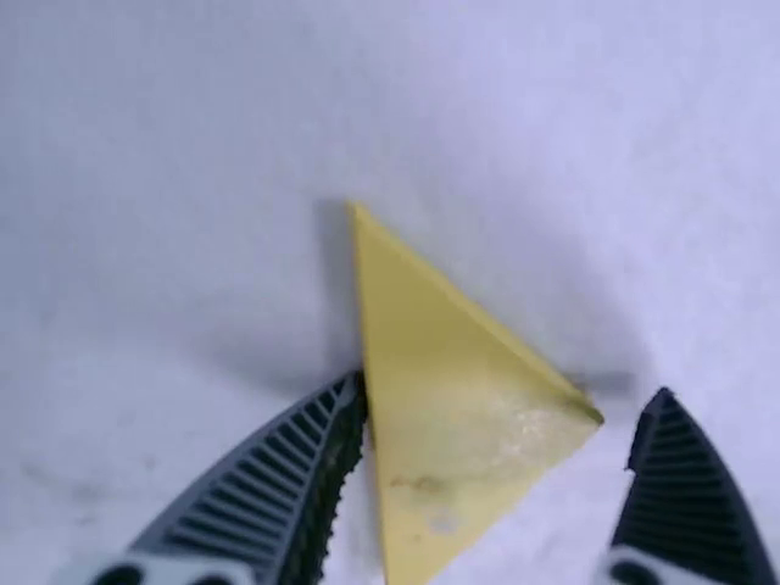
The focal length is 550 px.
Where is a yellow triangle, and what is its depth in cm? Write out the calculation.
Pixel: (472, 414)
Opposite edges: (369, 396), (562, 377)
Apparent size = √((562 − 369)² + (396 − 377)²) = 194 px
True size ≈ 4.4 cm
Distance = focal length × true size ÷ apparent size = 550 × 4.4 ÷ 194 = 12.5 cm
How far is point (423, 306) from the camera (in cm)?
11.7
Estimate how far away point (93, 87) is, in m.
0.107
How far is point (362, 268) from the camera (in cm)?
11.7
